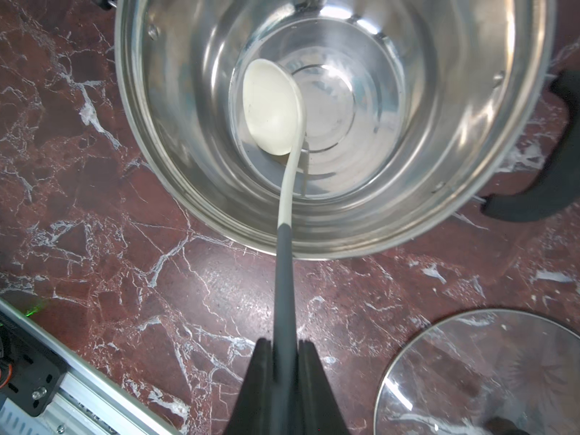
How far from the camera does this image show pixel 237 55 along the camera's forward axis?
0.849ft

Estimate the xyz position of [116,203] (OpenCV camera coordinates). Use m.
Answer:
(-0.207, -0.015, 0.292)

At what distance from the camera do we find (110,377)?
0.989 feet

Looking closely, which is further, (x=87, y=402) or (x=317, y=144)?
(x=87, y=402)

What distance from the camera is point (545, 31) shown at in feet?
0.430

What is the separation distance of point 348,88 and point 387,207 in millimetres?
149

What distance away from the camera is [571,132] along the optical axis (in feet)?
0.432

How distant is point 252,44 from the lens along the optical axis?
0.259 metres

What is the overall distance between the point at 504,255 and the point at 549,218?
0.053m

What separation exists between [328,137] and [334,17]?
113 millimetres

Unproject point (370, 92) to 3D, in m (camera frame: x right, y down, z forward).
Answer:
(0.085, -0.123, 0.255)

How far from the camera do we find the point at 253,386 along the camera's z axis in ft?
0.217

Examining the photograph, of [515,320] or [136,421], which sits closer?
[515,320]

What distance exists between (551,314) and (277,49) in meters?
0.379

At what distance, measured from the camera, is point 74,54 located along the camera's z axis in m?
0.290

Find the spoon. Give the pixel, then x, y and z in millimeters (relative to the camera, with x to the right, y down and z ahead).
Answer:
(270, 109), at (-17, -90, 217)

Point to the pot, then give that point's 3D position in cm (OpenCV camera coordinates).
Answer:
(474, 113), at (12.1, -6.4, 16.0)

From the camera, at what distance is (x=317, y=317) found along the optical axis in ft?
0.891

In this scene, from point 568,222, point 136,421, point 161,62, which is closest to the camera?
point 161,62
